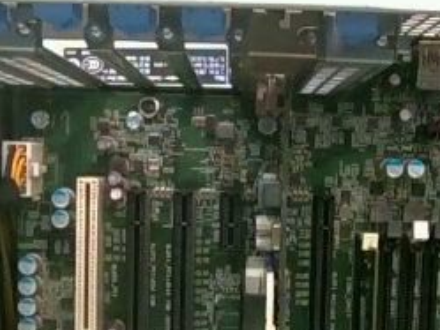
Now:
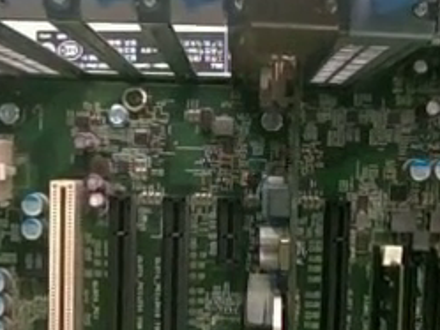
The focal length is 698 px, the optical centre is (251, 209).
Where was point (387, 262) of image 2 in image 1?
[366, 247]
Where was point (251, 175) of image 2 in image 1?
[249, 173]
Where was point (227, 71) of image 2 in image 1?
[228, 83]
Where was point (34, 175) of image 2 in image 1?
[62, 173]
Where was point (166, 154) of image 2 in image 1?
[176, 154]
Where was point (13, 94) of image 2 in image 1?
[44, 102]
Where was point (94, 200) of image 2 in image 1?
[114, 194]
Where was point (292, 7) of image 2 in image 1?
[280, 40]
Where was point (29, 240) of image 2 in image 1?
[57, 229]
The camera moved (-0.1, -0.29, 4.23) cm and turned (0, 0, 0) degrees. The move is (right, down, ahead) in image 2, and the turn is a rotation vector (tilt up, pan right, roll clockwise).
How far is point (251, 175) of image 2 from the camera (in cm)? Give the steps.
In image 1: (249, 173)
Lens distortion: small
Corrected for the turn = (249, 173) rotated by (0, 0, 0) degrees = (249, 173)
Shift in x = 249 − 251 = -2 px, too small to triangulate
Estimated depth ≈ 26.8 cm
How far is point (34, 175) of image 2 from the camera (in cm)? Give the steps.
In image 1: (62, 173)
Lens distortion: small
Corrected for the turn = (62, 173) rotated by (0, 0, 0) degrees = (62, 173)
Shift in x = 62 − 34 = 28 px
Pixels from centre = 62 − 251 = -189 px
Depth = (focal length × move right − pixels from centre × move ahead) / shift = (698 × (-0.1) − (-189) × 4.23) / 28 = (-69.8 − (-799.47)) / 28 = 729.67 / 28 = 26.1 cm
